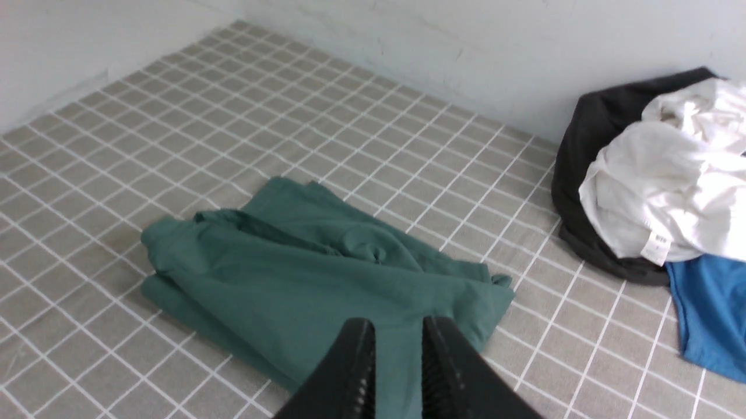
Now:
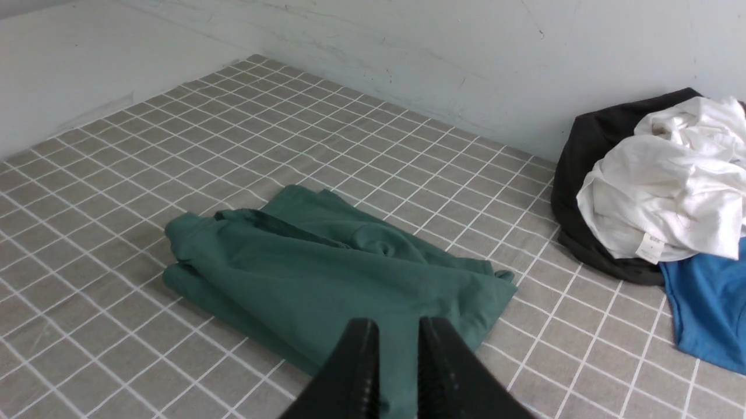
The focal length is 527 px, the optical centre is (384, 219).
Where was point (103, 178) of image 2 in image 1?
[78, 171]
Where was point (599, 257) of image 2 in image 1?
[601, 256]
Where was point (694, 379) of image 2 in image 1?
[700, 393]
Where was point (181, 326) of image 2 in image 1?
[163, 342]
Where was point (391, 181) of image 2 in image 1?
[383, 169]
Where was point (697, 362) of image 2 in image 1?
[703, 373]
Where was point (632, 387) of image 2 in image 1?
[634, 403]
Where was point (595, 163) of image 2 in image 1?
[600, 151]
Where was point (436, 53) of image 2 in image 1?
[430, 24]
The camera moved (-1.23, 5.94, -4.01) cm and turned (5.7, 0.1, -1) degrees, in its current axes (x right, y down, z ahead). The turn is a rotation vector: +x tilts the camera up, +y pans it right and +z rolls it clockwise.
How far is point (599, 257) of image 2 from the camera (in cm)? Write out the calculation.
In image 1: (601, 256)
Lens distortion: small
Without the rotation = (601, 256) rotated by (-5.7, -0.1, 1) degrees = (601, 313)
Parallax in y = 313 - 257 = 56 px
Pixels from centre = 313 - 219 = 94 px
Depth = (focal length * move down - pixels from centre * move ahead) / parallax = (527 * 5.94 - 94 * (-4.01)) / 56 = (3130.38 - (-376.94)) / 56 = 3507.32 / 56 = 62.6 cm
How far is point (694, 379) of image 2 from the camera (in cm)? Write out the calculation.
In image 1: (700, 393)
Lens distortion: small
Without the rotation = (700, 393) rotated by (-5.7, -0.1, 1) degrees = (708, 459)
Parallax in y = 459 - 379 = 80 px
Pixels from centre = 459 - 219 = 240 px
Depth = (focal length * move down - pixels from centre * move ahead) / parallax = (527 * 5.94 - 240 * (-4.01)) / 80 = (3130.38 - (-962.4)) / 80 = 4092.78 / 80 = 51.2 cm
